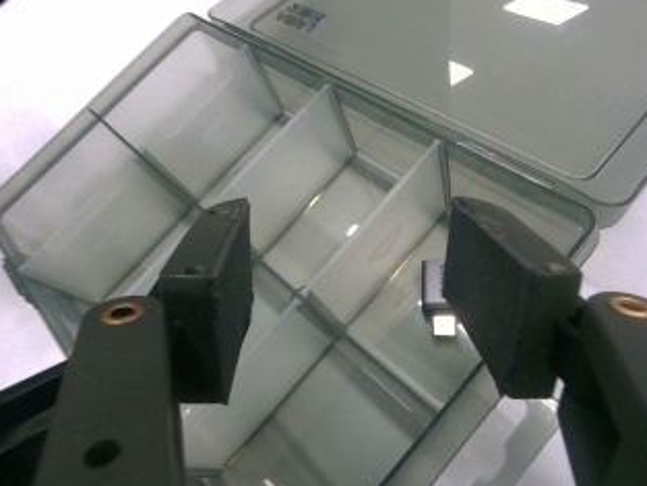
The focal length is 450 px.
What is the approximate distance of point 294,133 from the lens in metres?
0.16

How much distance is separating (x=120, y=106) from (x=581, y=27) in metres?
0.20

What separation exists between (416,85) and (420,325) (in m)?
0.11

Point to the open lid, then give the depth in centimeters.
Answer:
[542, 79], 18.3 centimeters

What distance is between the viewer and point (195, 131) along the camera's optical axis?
0.19 m

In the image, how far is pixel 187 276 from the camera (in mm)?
72

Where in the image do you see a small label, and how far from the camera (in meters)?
[296, 19], 0.240 meters

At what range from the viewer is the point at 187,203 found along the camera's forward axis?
0.670ft

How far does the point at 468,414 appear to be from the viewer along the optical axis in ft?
0.35

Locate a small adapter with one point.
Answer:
(437, 298)

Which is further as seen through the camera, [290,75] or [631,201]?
[290,75]

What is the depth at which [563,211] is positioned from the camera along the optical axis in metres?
0.12

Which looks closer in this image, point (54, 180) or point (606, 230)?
point (606, 230)

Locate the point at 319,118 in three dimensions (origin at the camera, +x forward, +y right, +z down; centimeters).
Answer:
(16.5, -0.2, -4.6)

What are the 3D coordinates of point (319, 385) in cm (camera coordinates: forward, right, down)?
(15.6, -0.1, 5.0)

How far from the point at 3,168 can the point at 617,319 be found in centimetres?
32.0

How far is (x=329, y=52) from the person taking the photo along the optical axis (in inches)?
8.86

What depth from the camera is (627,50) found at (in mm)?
177

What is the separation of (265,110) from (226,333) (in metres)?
0.15

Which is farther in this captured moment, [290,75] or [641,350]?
[290,75]
